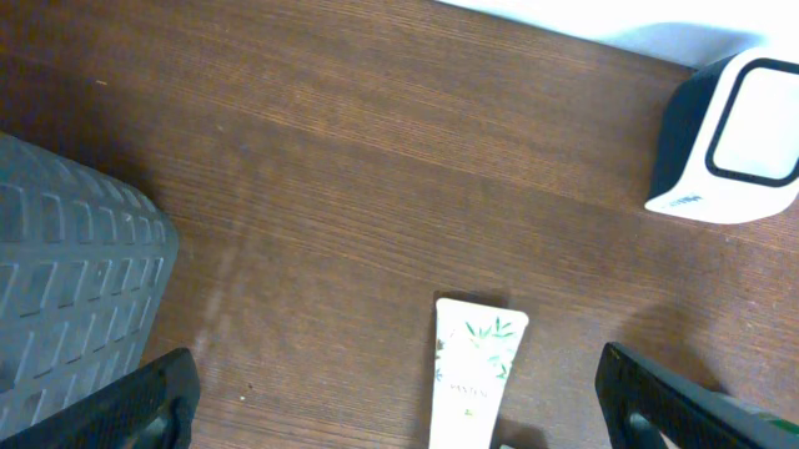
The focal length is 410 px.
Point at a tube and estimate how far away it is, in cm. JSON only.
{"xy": [478, 329], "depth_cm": 33.5}
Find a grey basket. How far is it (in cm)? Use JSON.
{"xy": [88, 235], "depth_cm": 21.5}
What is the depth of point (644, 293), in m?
0.363
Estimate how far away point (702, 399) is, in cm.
6.9
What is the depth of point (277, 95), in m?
0.366
